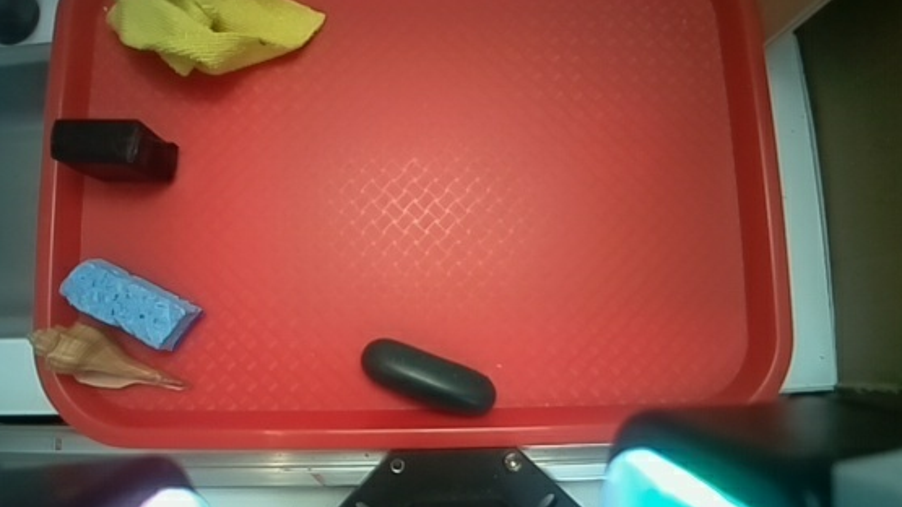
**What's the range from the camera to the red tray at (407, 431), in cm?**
27.1 centimeters

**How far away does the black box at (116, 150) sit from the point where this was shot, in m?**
0.254 meters

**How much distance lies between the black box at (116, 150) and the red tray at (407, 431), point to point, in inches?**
7.8 inches

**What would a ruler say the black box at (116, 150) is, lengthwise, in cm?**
6.1 centimeters

